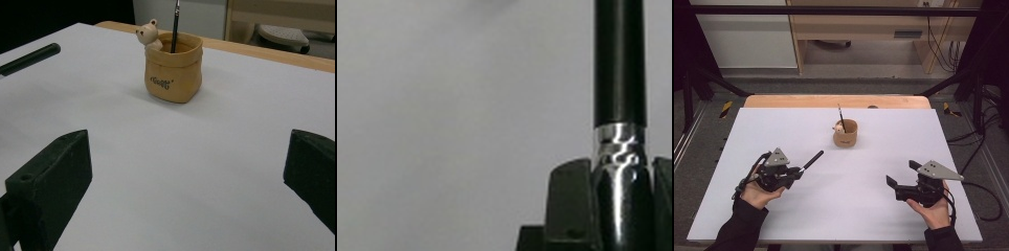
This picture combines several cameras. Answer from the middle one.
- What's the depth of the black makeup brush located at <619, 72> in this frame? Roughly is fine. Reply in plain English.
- I'd say 9 centimetres.
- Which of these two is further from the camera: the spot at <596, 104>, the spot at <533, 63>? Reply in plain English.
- My answer is the spot at <533, 63>.
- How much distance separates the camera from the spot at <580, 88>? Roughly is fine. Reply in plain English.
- Maybe 22 centimetres.
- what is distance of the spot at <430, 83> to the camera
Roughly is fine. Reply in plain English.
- 23 centimetres, roughly.
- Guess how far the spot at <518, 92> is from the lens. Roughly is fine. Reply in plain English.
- Close to 23 centimetres.
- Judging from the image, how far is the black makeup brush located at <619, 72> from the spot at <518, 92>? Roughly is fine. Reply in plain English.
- It's about 14 centimetres.
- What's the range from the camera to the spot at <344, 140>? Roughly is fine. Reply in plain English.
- It's roughly 22 centimetres from the lens.
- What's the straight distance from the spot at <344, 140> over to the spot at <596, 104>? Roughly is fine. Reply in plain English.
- They're about 15 centimetres apart.
